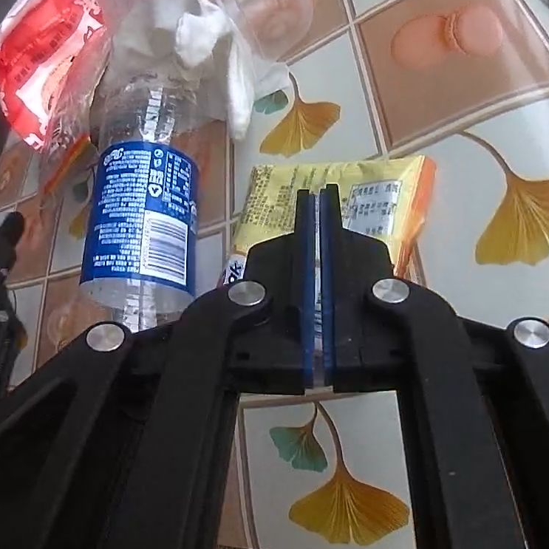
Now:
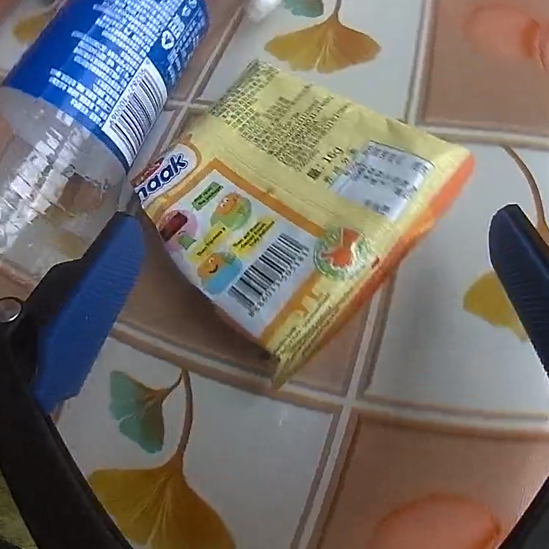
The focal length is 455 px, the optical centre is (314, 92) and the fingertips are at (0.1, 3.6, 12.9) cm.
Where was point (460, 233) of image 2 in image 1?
[450, 210]
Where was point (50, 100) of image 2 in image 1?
[108, 276]
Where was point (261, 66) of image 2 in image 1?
[259, 170]
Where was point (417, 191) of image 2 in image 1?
[397, 204]
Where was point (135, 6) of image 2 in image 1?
[120, 185]
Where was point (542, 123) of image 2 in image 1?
[481, 97]
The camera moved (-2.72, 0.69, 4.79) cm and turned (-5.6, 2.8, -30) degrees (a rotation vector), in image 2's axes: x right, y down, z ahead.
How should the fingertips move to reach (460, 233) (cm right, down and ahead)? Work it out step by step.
In image 1: (450, 210)
Lens distortion: too large to triangulate
Depth by eye ≈ 13.8 cm
Right of the camera ≈ 4.7 cm
Down from the camera ≈ 4.6 cm
Offset = (right, down, depth) - fingertips = (4.7, 4.6, 13.8) - (0.1, 3.6, 12.9) = (4.6, 1.0, 0.9) cm
Between the fingers? maybe
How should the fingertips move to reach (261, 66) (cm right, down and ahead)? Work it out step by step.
In image 1: (259, 170)
Lens distortion: small
Without the rotation = (259, 170) rotated by (5.6, -2.8, 30) degrees = (217, 84)
Parallax in x = 217 - 261 = -44 px
Pixels from centre = 217 - 314 = -97 px
Depth = (focal length · move right - pixels from centre · move ahead) / parallax = (455 · (-2.72) - (-97) · 4.79) / (-44) = (-1237.6 - (-464.63)) / (-44) = -772.97 / (-44) = 17.6 cm
Right of the camera = (x - centre x) · depth / focal length = (261 - 314) · 17.6 / 455 = -2.1 cm
Down from the camera = (y - centre y) · depth / focal length = (66 - 92) · 17.6 / 455 = -1.0 cm
Offset = (right, down, depth) - fingertips = (-2.1, -1.0, 17.6) - (0.1, 3.6, 12.9) = (-2.2, -4.6, 4.7) cm
Between the fingers? no
